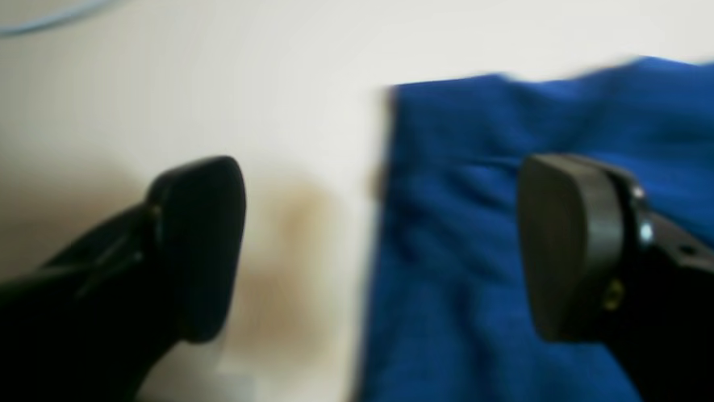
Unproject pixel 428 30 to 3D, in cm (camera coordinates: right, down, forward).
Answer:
(3.8, -9.0, 23.1)

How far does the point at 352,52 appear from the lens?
0.238 meters

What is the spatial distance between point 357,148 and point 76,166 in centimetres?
16.5

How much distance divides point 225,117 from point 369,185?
0.091 meters

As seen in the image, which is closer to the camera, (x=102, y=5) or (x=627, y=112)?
(x=627, y=112)

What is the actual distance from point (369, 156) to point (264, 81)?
0.075 meters

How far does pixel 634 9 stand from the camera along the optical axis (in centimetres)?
20.7

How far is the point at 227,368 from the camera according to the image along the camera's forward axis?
0.218 metres

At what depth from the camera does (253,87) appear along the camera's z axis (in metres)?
0.247

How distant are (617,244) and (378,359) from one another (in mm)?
154

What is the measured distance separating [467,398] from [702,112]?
16.9 cm

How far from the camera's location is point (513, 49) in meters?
0.218

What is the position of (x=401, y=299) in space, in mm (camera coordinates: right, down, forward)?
(21, 47, 206)

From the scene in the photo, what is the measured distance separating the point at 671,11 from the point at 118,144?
0.984ft

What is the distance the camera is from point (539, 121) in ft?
0.680

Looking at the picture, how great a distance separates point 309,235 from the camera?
0.222 metres

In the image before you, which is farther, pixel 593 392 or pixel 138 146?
pixel 138 146

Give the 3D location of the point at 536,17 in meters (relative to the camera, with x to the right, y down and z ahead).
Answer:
(0.092, -0.094, 0.219)

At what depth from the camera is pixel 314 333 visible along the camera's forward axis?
21.2cm

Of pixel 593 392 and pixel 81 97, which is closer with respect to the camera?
pixel 593 392

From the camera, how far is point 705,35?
0.646ft
